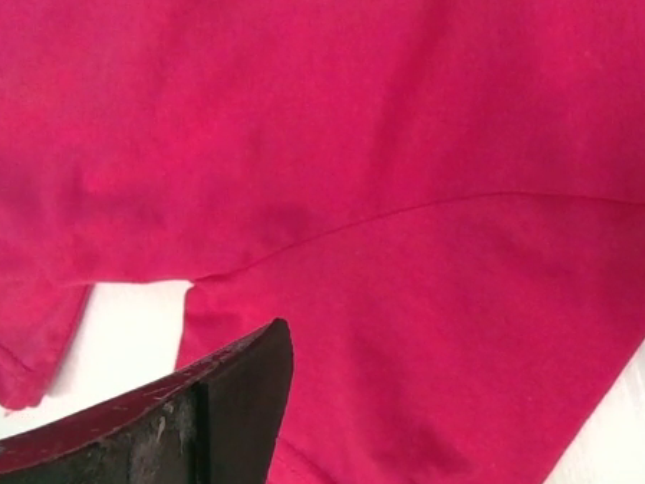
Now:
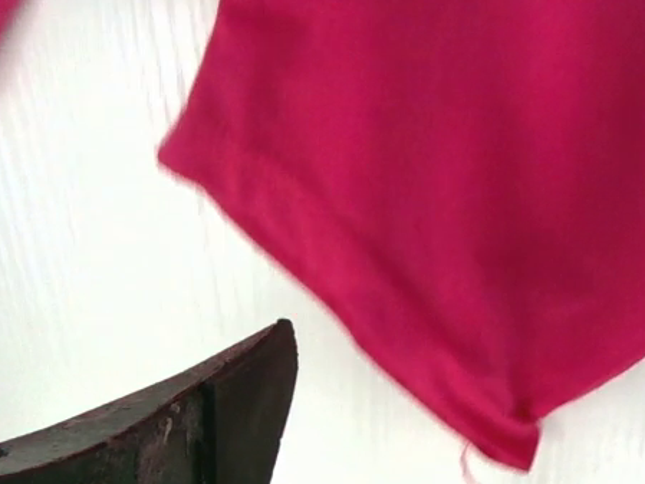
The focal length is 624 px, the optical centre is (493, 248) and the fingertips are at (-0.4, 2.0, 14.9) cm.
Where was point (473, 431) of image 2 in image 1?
out of view
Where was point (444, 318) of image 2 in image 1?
out of view
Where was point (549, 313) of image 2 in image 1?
out of view
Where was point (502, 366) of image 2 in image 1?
out of view
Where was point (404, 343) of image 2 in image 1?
out of view
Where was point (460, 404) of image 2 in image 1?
out of view
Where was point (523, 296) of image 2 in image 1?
[416, 480]
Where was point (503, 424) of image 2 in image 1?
out of view
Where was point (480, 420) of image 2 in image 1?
out of view
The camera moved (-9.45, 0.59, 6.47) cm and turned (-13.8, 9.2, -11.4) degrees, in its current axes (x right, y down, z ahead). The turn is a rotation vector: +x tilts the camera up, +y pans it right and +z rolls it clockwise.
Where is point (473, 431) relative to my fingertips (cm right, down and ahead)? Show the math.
Match in image 1: out of view, so can't triangulate
Depth by eye ≈ 20.8 cm
Right of the camera = (x - centre x) × depth / focal length = (473 - 493) × 20.8 / 624 = -0.7 cm
Down from the camera = (y - centre y) × depth / focal length = (431 - 248) × 20.8 / 624 = 6.1 cm
From the fingertips = (right, down, depth) - fingertips = (-0.7, 6.1, 20.8) - (-0.4, 2.0, 14.9) = (-0.3, 4.1, 5.9) cm
Would closing now pinch that exact spot? no
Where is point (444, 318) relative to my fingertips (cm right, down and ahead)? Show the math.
Match in image 1: out of view, so can't triangulate
Depth by eye ≈ 19.9 cm
Right of the camera = (x - centre x) × depth / focal length = (444 - 493) × 19.9 / 624 = -1.6 cm
Down from the camera = (y - centre y) × depth / focal length = (318 - 248) × 19.9 / 624 = 2.2 cm
From the fingertips = (right, down, depth) - fingertips = (-1.6, 2.2, 19.9) - (-0.4, 2.0, 14.9) = (-1.2, 0.2, 5.0) cm
Would closing now pinch that exact spot? no
